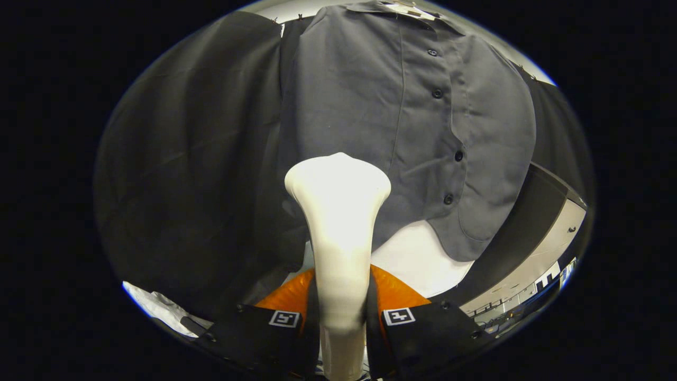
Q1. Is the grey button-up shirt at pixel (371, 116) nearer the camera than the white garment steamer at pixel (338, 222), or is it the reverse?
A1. white garment steamer

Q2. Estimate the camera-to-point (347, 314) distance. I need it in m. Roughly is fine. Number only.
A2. 0.08

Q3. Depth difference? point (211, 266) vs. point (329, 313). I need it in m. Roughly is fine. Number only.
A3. 0.53

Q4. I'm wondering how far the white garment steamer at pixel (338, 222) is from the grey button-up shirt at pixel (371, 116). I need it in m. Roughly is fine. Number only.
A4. 0.19

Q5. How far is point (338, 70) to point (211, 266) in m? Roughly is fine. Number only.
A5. 1.00

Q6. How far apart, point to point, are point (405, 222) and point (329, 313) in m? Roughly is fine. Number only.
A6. 0.22

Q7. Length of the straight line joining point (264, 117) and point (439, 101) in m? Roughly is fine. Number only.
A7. 0.89

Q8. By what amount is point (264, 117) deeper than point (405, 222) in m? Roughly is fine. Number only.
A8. 0.51

